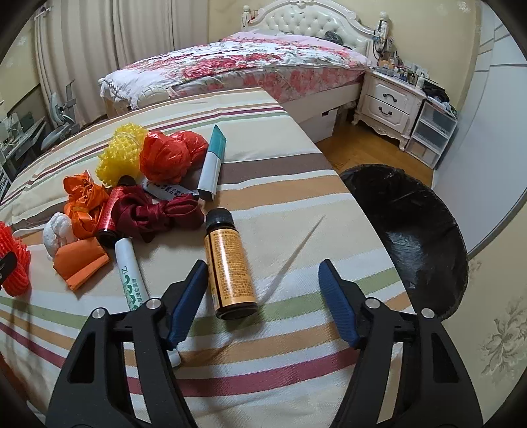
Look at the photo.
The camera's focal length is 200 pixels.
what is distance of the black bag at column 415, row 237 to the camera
12.4 inches.
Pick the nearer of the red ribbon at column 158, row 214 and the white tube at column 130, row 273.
The white tube.
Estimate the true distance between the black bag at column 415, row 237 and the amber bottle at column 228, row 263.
15.0 inches.
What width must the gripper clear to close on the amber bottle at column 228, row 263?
0.9 inches.
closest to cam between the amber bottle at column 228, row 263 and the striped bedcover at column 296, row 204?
The amber bottle.
